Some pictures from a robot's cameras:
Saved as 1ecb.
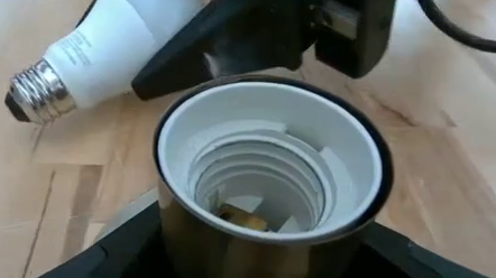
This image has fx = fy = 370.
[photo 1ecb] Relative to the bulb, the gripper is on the right.
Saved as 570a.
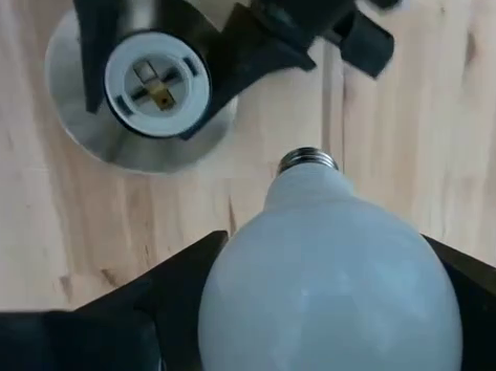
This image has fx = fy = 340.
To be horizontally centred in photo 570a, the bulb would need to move left.
